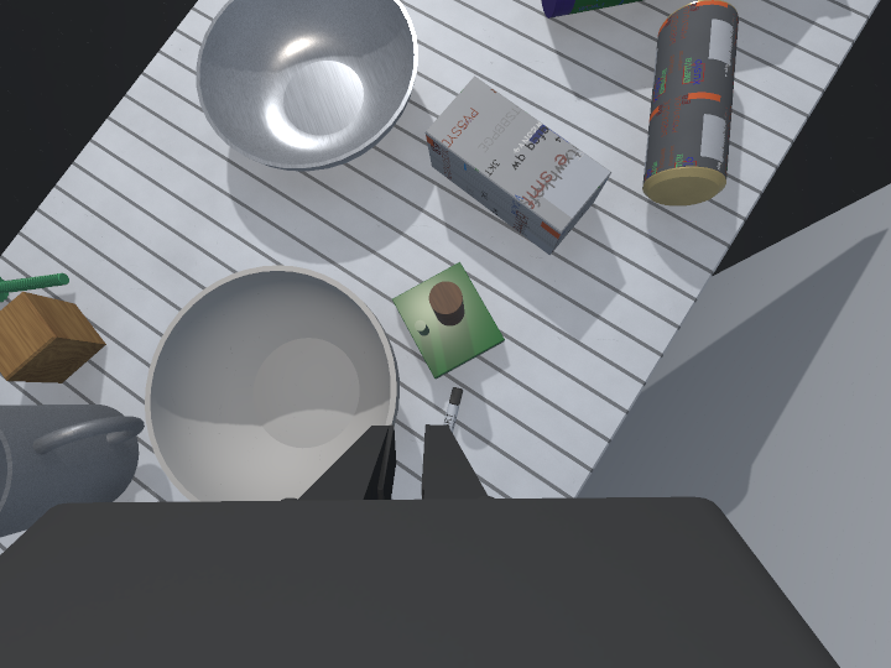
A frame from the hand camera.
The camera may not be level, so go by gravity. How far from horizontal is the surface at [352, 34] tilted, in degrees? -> 33°
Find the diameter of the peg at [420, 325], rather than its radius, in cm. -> 0.8 cm
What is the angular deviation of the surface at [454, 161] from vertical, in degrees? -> 1°
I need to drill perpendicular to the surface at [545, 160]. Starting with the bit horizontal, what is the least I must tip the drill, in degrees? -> 90°
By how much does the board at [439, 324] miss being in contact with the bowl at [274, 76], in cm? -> 10.4 cm
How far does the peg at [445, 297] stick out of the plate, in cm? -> 4.7 cm
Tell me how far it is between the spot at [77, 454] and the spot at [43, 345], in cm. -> 8.5 cm
